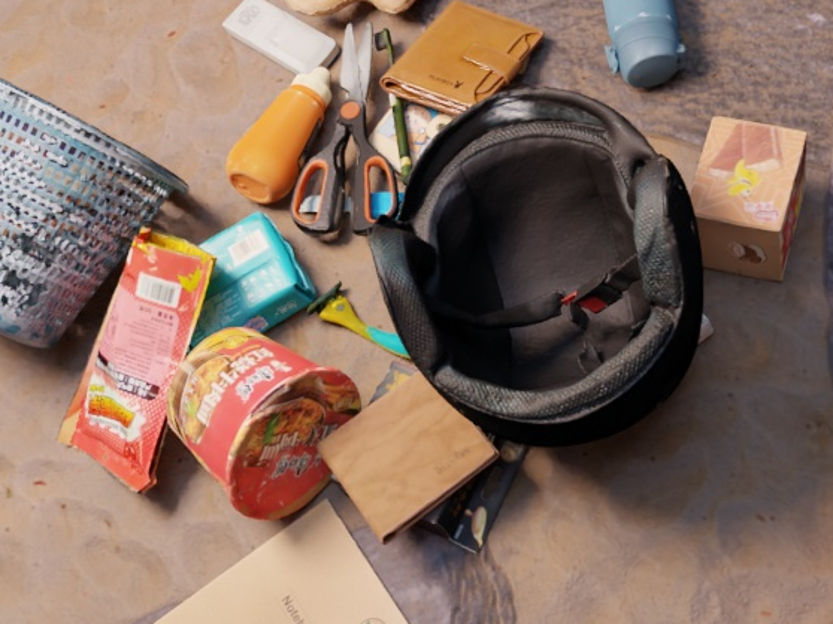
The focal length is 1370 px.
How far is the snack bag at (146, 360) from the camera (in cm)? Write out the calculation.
Edges: (173, 236), (109, 471)
True size ≈ 20.9 cm
Apparent size = √((173 − 109)² + (471 − 236)²) = 244 px
Distance = focal length × true size ÷ apparent size = 1370 × 20.9 ÷ 244 = 117.3 cm
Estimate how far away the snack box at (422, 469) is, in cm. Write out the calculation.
Edges: (330, 434), (482, 546)
True size ≈ 15.3 cm
Apparent size = √((482 − 330)² + (546 − 434)²) = 189 px
Distance = focal length × true size ÷ apparent size = 1370 × 15.3 ÷ 189 = 110.9 cm
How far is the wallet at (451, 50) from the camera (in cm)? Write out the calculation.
Edges: (380, 83), (542, 35)
True size ≈ 15.8 cm
Apparent size = √((542 − 380)² + (83 − 35)²) = 169 px
Distance = focal length × true size ÷ apparent size = 1370 × 15.8 ÷ 169 = 128.1 cm
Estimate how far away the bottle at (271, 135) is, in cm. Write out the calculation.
Edges: (318, 66), (258, 204)
True size ≈ 14.3 cm
Apparent size = √((318 − 258)² + (204 − 66)²) = 150 px
Distance = focal length × true size ÷ apparent size = 1370 × 14.3 ÷ 150 = 130.6 cm
